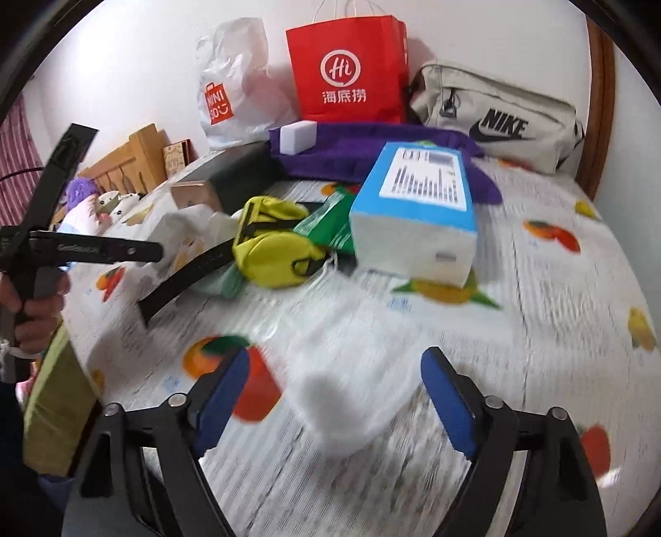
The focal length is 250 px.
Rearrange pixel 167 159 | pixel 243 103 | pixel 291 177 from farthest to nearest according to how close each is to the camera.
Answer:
pixel 167 159, pixel 243 103, pixel 291 177

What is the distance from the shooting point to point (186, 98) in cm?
61.6

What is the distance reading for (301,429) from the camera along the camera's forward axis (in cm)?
12.5

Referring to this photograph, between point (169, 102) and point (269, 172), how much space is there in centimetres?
82.7

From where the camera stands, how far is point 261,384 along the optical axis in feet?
0.476

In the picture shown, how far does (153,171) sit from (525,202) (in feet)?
3.874

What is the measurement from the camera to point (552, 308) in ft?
0.500

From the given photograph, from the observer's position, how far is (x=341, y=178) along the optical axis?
307mm

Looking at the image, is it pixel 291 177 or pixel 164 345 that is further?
pixel 291 177

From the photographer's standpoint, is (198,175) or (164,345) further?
(198,175)

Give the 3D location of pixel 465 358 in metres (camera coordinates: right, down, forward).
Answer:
(0.082, 0.049, 0.140)

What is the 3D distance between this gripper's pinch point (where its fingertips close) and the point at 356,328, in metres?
0.039

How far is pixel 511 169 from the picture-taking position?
1.129ft

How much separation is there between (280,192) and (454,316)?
261mm

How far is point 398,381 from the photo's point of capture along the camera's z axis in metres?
0.138

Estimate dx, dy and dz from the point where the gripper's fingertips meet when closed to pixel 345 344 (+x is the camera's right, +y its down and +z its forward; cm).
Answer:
(0.5, 0.4, 3.0)

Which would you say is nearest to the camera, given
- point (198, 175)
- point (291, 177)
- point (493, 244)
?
point (493, 244)

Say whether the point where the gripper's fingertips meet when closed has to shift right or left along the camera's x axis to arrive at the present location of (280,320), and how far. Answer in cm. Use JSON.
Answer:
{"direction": "left", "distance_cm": 4.1}

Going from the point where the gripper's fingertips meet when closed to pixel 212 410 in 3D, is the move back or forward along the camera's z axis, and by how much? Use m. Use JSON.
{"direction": "back", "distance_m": 0.059}

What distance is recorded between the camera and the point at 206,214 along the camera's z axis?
0.707 ft

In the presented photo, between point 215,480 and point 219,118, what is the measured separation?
0.637 metres

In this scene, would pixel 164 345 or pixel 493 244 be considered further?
pixel 493 244

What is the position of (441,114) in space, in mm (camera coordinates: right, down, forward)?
(196, -311, 370)

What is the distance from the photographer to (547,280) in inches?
6.79

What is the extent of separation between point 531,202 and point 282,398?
1.227 feet

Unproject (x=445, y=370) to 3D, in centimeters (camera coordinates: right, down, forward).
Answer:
(4.3, 3.5, 8.8)

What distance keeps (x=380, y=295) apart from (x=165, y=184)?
550mm
